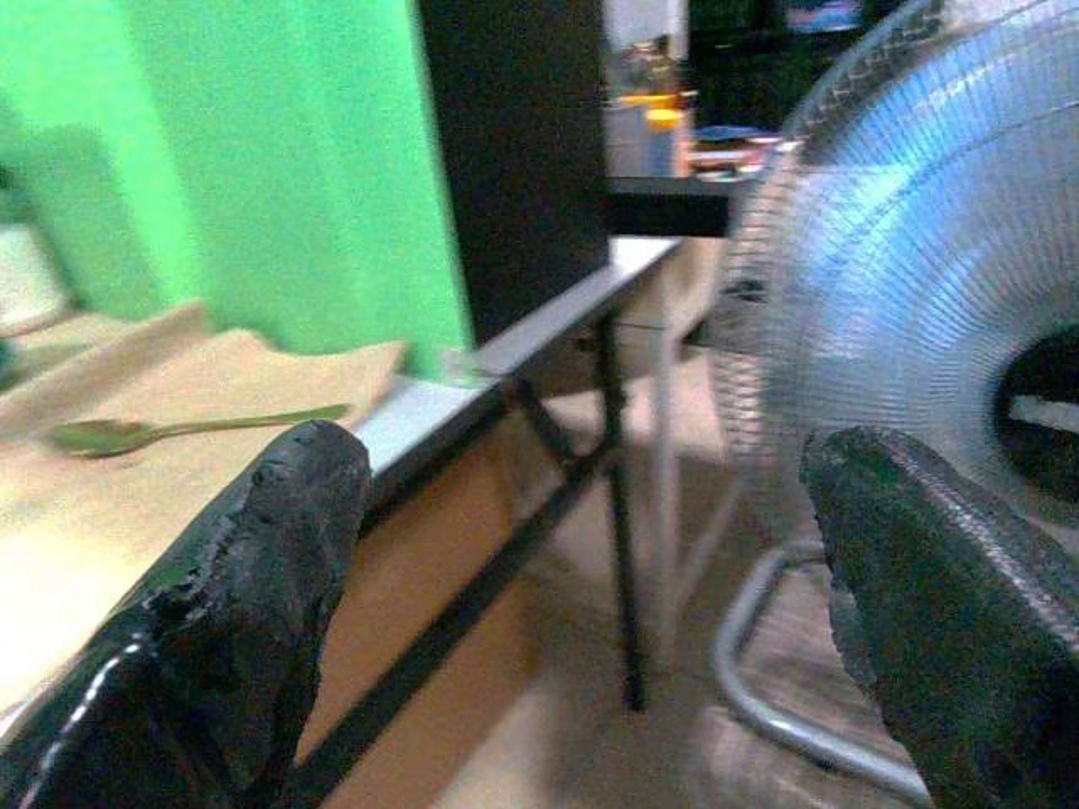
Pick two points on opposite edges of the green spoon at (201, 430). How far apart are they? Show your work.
Physical span ~ 18.7 cm
Edge pixels: (51, 443), (340, 419)
Apparent span = sqrt((340 - 51)**2 + (443 - 419)**2) = 290 px
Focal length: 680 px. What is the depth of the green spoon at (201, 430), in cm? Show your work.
Depth = focal length * physical span / apparent span = 680 * 18.7 / 290 = 43.8 cm
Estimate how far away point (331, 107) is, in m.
0.384
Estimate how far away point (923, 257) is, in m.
0.343
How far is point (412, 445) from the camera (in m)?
0.385
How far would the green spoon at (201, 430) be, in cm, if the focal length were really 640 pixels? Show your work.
Depth = focal length * physical span / apparent span = 640 * 18.7 / 290 = 41.3 cm
